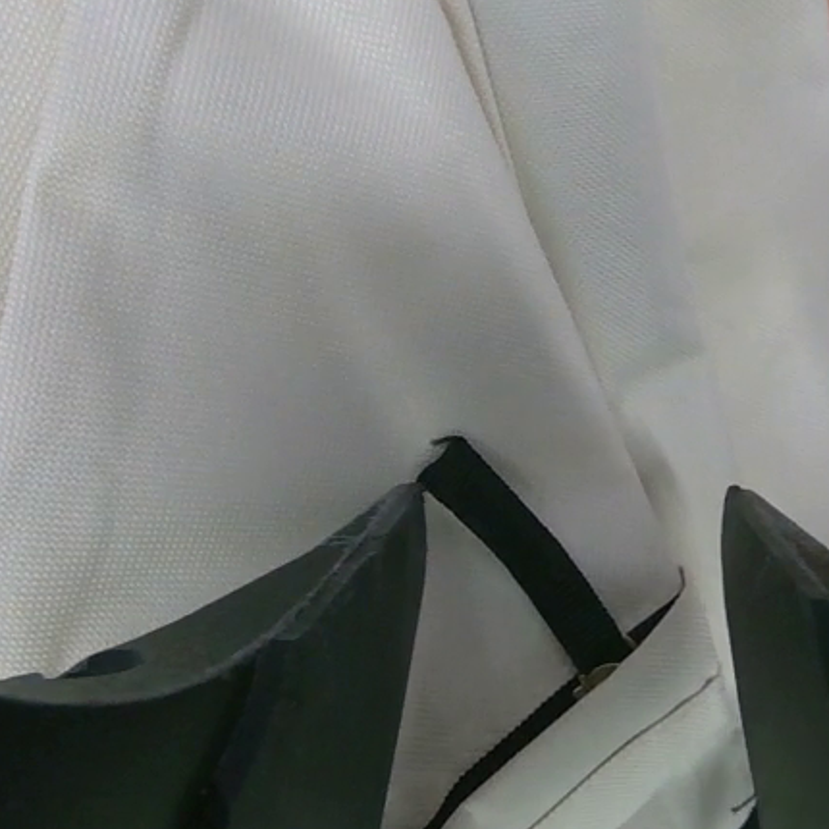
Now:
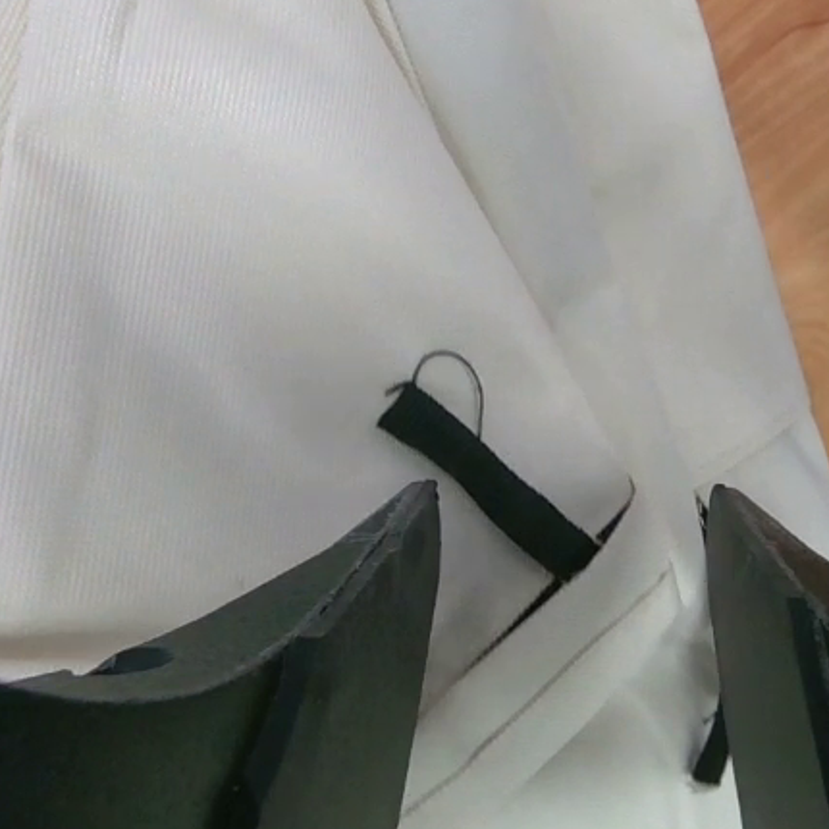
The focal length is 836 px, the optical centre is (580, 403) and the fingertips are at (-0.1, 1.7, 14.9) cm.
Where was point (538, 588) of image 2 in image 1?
[563, 682]
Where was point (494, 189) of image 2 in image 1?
[572, 251]
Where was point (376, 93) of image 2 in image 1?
[455, 142]
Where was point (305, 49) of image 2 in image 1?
[378, 89]
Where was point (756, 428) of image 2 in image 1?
out of view
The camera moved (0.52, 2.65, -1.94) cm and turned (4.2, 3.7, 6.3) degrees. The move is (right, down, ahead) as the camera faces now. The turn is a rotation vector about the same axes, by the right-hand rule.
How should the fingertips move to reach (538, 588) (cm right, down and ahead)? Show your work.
In image 1: (563, 682)
Lens distortion: small
Without the rotation = (563, 682) rotated by (-4.2, -3.7, -6.3) degrees = (543, 756)
Shift in y = 756 − 588 = 168 px
Pixels from centre = 756 − 403 = 353 px
Depth = (focal length × move down − pixels from centre × move ahead) / shift = (836 × 2.65 − 353 × (-1.94)) / 168 = (2215.4 − (-684.82)) / 168 = 2900.22 / 168 = 17.3 cm
Right of the camera = (x − centre x) × depth / focal length = (538 − 580) × 17.3 / 836 = -0.9 cm
Down from the camera = (y − centre y) × depth / focal length = (588 − 403) × 17.3 / 836 = 3.8 cm
From the fingertips = (right, down, depth) − fingertips = (-0.9, 3.8, 17.3) − (-0.1, 1.7, 14.9) = (-0.8, 2.1, 2.4) cm
If I closed now, would that point be between the fingertips? no
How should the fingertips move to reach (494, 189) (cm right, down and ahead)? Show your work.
In image 1: (572, 251)
Lens distortion: small
Without the rotation = (572, 251) rotated by (-4.2, -3.7, -6.3) degrees = (505, 318)
Shift in y = 318 − 189 = 129 px
Pixels from centre = 318 − 403 = -85 px
Depth = (focal length × move down − pixels from centre × move ahead) / shift = (836 × 2.65 − (-85) × (-1.94)) / 129 = (2215.4 − 164.9) / 129 = 2050.5 / 129 = 15.9 cm
Right of the camera = (x − centre x) × depth / focal length = (494 − 580) × 15.9 / 836 = -1.6 cm
Down from the camera = (y − centre y) × depth / focal length = (189 − 403) × 15.9 / 836 = -4.1 cm
From the fingertips = (right, down, depth) − fingertips = (-1.6, -4.1, 15.9) − (-0.1, 1.7, 14.9) = (-1.5, -5.8, 1.0) cm
If I closed now, would that point be between the fingertips? no
